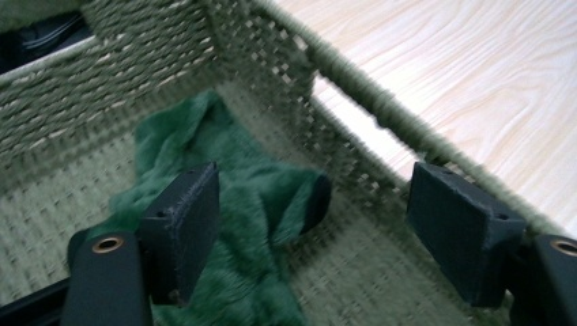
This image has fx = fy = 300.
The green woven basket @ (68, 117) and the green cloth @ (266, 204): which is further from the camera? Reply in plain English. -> The more distant is the green woven basket.
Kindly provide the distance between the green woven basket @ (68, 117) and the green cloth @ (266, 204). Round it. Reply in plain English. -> About 8 inches apart.
